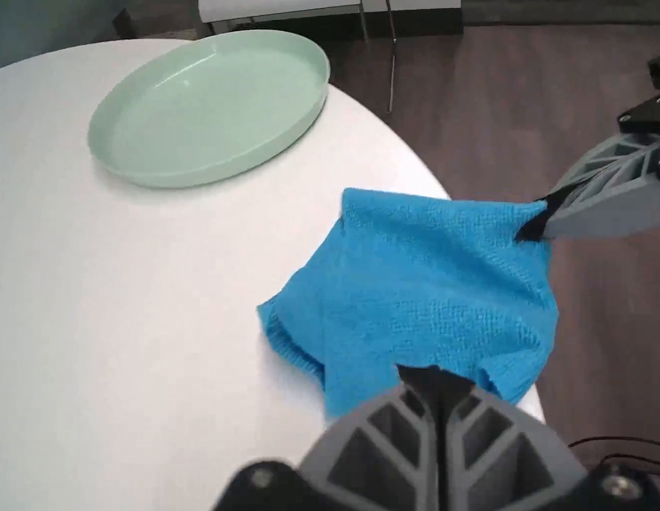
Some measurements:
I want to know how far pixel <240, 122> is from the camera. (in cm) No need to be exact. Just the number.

37

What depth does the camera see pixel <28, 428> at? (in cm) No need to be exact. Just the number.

25

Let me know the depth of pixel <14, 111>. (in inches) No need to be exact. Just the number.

19

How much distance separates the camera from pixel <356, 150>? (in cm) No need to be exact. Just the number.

33

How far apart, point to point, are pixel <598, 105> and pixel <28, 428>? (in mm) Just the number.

1687

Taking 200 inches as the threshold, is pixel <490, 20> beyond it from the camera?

no

